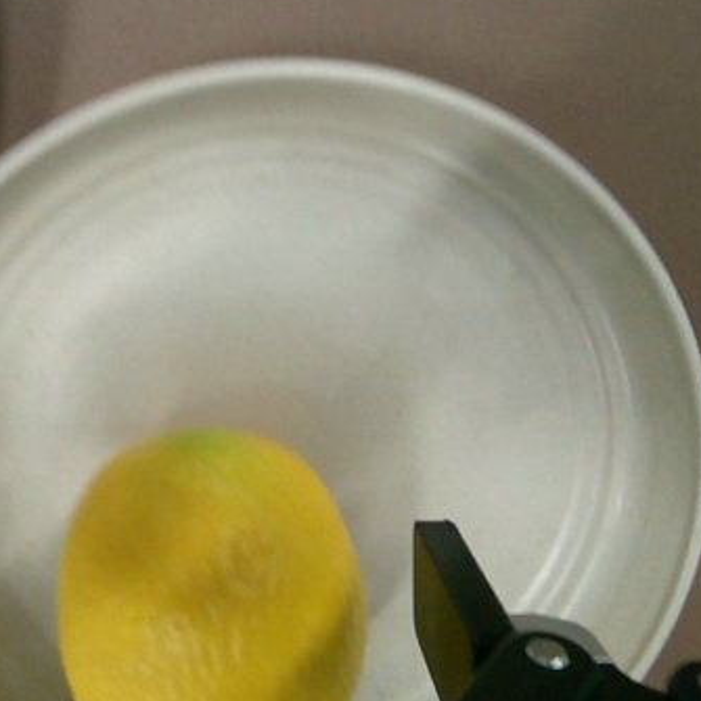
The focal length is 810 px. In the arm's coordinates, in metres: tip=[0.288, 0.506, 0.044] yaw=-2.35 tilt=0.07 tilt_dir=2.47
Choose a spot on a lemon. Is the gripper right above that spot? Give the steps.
Lemon: pixel (212, 580)
Going straight down, the gripper lands at: (178, 534)
Gap right in the image ≈ 0.007 m
Gap up in the image ≈ 0.001 m
Image right, in the arm's axes = (cos(yaw), sin(yaw)) = (cos(-2.35), sin(-2.35)) = (-0.703, -0.711)
Image up, in the arm's axes = (-sin(yaw), cos(yaw)) = (0.711, -0.703)
Move = gap right × image right + gap up × image up = 0.007 × (-0.703, -0.711) + 0.001 × (0.711, -0.703) = (-0.004, -0.006) m
Goal = tip + move = (0.288, 0.506) + (-0.004, -0.006) = (0.284, 0.500) m
Length of the move = √((-0.004)² + (-0.006)²) = 0.007 m
Lined up (within 0.02 m)? 0.007 < 0.02, so yes
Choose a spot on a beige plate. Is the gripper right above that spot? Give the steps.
Beige plate: pixel (394, 258)
Going straight down, the gripper lands at: (178, 534)
Gap right in the image ≈ 0.047 m
Gap up in the image ≈ 0.052 m
Image right, in the arm's axes = (cos(yaw), sin(yaw)) = (cos(-2.35), sin(-2.35)) = (-0.703, -0.711)
Image up, in the arm's axes = (-sin(yaw), cos(yaw)) = (0.711, -0.703)
Move = gap right × image right + gap up × image up = 0.047 × (-0.703, -0.711) + 0.052 × (0.711, -0.703) = (0.004, -0.070) m
Goal = tip + move = (0.288, 0.506) + (0.004, -0.070) = (0.292, 0.436) m
Length of the move = √(0.004² + (-0.070)²) = 0.070 m
Lined up (within 0.02 m)? 0.070 ≥ 0.02, so no
